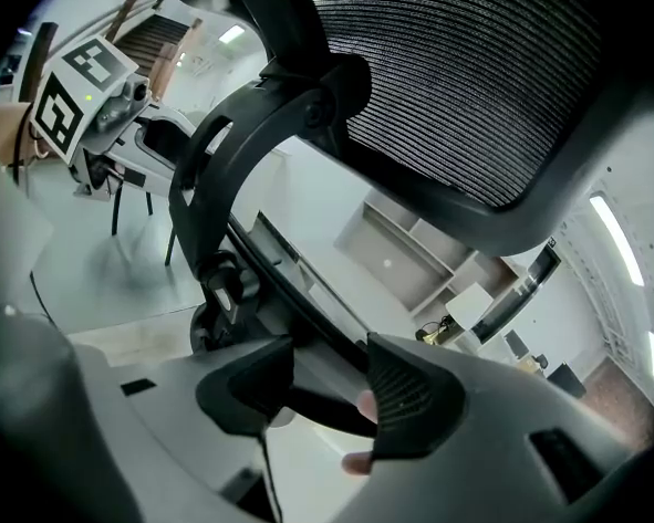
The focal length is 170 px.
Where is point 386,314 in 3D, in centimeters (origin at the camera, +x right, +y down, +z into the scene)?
(28.8, 25.8, 76.6)

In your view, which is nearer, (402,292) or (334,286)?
(334,286)

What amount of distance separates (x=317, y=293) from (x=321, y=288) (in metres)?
0.425

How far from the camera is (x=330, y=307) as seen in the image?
3.657 feet

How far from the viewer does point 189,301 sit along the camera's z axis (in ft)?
2.236

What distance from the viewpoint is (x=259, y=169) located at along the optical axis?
1070 mm

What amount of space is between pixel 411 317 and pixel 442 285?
249 millimetres

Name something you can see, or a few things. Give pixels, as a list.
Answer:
- chair [467, 72]

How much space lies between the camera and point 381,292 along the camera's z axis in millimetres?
915

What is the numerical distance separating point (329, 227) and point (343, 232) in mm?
133

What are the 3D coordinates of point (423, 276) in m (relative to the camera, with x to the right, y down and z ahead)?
(0.533, 0.089, 0.851)

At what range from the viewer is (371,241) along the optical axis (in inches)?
39.87

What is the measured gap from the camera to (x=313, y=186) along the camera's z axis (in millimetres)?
1145

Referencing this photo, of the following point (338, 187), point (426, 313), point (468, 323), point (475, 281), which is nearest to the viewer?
point (468, 323)

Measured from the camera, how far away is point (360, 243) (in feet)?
3.449

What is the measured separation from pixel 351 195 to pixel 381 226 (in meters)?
0.264

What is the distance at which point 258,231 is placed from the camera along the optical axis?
1489 millimetres

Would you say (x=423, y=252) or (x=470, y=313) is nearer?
(x=470, y=313)
